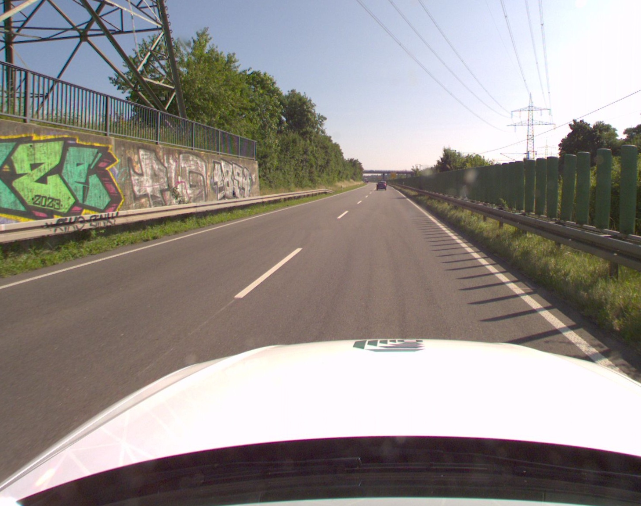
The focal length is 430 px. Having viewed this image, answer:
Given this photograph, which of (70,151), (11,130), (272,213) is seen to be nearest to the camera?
(11,130)

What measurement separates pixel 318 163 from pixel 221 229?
44832 mm

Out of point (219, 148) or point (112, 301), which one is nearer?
point (112, 301)

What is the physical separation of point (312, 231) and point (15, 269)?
6974 millimetres

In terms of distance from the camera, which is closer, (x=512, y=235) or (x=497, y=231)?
(x=512, y=235)

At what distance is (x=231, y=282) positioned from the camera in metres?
6.92

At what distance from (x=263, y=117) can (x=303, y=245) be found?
1264 inches

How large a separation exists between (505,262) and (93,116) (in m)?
10.4

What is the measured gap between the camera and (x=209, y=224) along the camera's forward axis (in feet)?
53.1

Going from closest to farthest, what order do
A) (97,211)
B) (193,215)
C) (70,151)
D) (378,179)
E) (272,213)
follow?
(70,151) < (97,211) < (193,215) < (272,213) < (378,179)

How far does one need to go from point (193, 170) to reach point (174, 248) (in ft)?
21.9

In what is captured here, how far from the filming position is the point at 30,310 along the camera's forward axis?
5917 mm

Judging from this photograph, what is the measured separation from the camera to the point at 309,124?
2149 inches

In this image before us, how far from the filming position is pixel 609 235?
18.1 ft

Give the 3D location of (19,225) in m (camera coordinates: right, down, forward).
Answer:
(-5.39, -0.59, 8.68)

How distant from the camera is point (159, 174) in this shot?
46.7 ft

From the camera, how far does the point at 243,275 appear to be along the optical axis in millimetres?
7360

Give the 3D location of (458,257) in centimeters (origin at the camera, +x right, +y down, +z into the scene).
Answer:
(272, 10, 815)

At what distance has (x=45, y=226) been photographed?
9311mm

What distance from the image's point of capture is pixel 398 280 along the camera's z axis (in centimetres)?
666

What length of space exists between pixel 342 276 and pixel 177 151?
416 inches

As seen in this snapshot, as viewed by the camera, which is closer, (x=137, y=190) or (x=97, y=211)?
(x=97, y=211)

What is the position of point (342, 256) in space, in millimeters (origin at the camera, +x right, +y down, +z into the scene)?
(497, 57, 8690)
